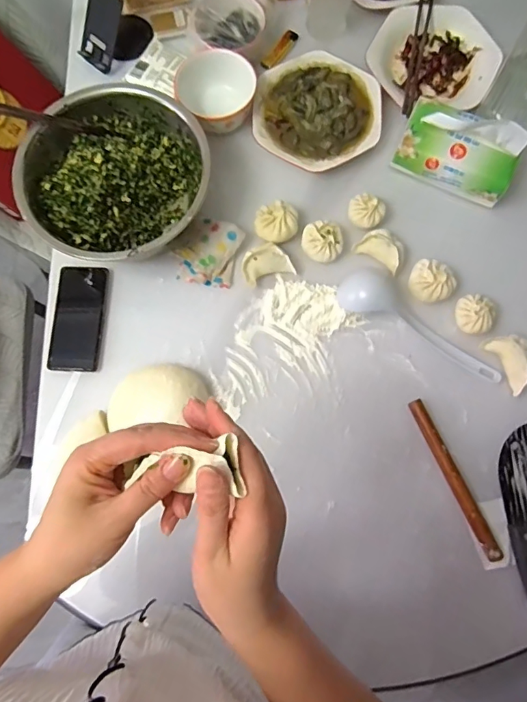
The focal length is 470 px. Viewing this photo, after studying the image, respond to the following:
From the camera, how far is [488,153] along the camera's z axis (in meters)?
0.70

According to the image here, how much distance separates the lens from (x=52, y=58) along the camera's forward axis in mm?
1073

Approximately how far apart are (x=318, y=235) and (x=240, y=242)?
4.69 inches

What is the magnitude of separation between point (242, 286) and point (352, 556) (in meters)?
0.42

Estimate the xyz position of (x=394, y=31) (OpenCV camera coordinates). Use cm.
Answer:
(22.3, -54.3, 82.1)

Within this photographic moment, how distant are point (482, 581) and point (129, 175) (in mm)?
749

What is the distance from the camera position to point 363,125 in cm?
76.5

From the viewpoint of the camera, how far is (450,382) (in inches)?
27.02

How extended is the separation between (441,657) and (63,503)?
1.864 ft

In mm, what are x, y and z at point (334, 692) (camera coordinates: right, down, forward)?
(49, 235, 315)

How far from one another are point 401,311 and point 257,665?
1.736 ft

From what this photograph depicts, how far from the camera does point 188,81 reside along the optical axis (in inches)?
31.19

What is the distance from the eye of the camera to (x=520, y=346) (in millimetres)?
672

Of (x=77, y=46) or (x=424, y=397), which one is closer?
(x=424, y=397)

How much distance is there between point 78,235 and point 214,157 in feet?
0.83

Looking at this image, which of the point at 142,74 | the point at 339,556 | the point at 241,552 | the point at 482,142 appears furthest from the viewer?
the point at 142,74

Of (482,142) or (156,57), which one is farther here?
(156,57)

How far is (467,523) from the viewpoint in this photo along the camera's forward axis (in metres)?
0.63

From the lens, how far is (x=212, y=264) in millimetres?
715

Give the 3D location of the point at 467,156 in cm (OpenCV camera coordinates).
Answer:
(30.5, -29.0, 71.2)

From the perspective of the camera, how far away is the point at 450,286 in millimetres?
689

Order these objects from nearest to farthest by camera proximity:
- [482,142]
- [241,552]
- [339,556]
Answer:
[241,552], [339,556], [482,142]

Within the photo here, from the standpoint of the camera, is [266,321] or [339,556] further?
[266,321]
